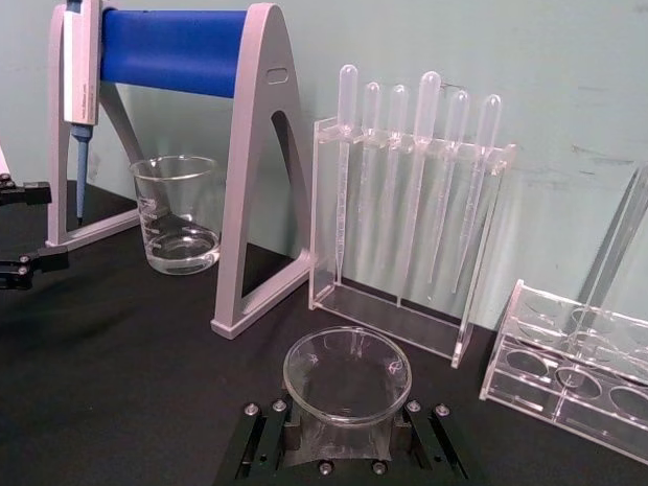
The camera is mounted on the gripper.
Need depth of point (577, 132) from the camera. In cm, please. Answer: 30.2 cm.
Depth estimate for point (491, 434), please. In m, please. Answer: 0.293 m.
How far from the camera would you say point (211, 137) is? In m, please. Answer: 0.518 m.
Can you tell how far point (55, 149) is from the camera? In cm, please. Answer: 45.5 cm.
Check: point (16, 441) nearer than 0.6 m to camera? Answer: Yep.
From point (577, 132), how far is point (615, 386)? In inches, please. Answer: 7.6 in.
